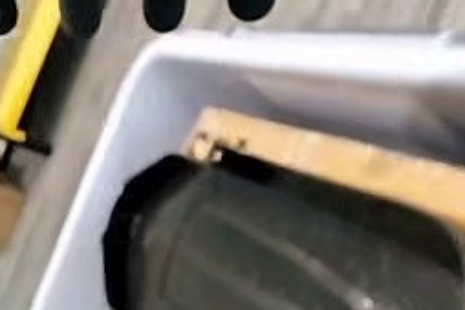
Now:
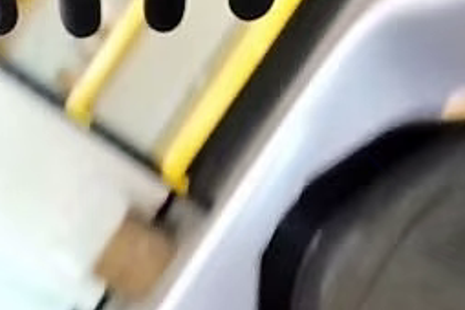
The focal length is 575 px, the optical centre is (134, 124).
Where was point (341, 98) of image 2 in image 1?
[133, 123]
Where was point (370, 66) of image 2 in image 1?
[149, 98]
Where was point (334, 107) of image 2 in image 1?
[129, 131]
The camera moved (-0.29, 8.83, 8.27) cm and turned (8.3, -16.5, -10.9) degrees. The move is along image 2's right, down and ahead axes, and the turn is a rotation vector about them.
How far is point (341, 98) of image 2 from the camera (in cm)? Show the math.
In image 1: (133, 123)
Lens distortion: small
With the camera's turn undone = (133, 123) rotated by (-8.3, 16.5, 10.9) degrees = (295, 225)
Parallax in y = 225 - 98 = 127 px
Pixels from centre = 225 - 124 = 101 px
Depth = (focal length * move down - pixels from centre * move ahead) / parallax = (575 * 8.83 - 101 * 8.27) / 127 = (5077.25 - 835.27) / 127 = 4241.98 / 127 = 33.4 cm
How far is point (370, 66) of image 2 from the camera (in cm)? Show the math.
In image 1: (149, 98)
Lens distortion: small
With the camera's turn undone = (149, 98) rotated by (-8.3, 16.5, 10.9) degrees = (317, 202)
Parallax in y = 202 - 66 = 136 px
Pixels from centre = 202 - 124 = 78 px
Depth = (focal length * move down - pixels from centre * move ahead) / parallax = (575 * 8.83 - 78 * 8.27) / 136 = (5077.25 - 645.06) / 136 = 4432.19 / 136 = 32.6 cm
